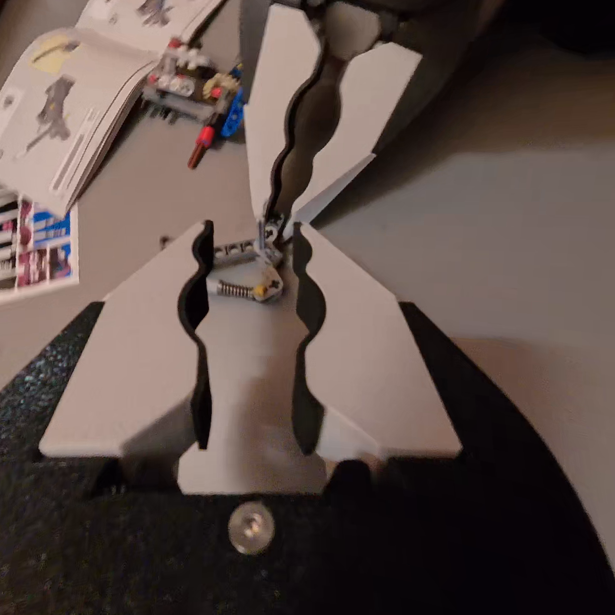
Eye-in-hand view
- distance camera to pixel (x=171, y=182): 8.5 inches
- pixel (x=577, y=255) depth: 7.9 inches
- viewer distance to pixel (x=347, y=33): 6.6 inches
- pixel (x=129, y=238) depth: 8.2 inches
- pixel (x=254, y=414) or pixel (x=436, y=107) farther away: Pixel (x=436, y=107)
